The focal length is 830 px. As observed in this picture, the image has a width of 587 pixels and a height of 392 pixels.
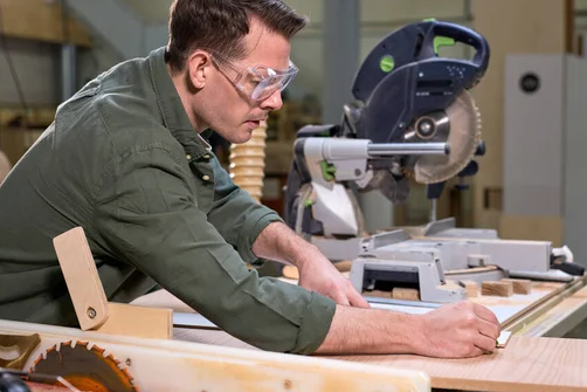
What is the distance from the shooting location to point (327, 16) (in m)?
6.22

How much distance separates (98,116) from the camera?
140 cm

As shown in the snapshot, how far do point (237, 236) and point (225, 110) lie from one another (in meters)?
0.46

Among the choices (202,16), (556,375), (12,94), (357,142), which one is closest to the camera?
(556,375)

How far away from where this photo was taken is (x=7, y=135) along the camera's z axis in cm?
762

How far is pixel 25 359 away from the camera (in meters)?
1.33

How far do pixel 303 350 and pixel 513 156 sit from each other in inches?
172

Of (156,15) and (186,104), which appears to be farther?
(156,15)

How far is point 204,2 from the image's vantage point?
1.45 meters

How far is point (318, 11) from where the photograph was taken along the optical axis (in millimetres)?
9316

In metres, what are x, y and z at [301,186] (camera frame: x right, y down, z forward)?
(0.02, -0.03, 2.38)

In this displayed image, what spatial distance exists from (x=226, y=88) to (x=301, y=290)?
1.29 feet

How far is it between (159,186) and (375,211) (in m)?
5.54

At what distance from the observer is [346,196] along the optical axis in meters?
2.32

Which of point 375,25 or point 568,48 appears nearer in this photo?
point 568,48

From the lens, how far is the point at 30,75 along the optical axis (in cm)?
955

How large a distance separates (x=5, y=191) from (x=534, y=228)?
4084 millimetres

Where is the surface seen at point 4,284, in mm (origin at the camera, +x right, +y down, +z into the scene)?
(-520, 160, 1493)

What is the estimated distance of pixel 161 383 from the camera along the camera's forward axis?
1.22m

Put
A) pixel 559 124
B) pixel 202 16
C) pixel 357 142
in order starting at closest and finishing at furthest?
pixel 202 16 < pixel 357 142 < pixel 559 124

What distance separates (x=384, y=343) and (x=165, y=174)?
45 centimetres

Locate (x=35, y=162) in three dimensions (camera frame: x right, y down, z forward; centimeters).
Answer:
(-46, -6, 147)

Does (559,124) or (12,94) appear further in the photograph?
(12,94)
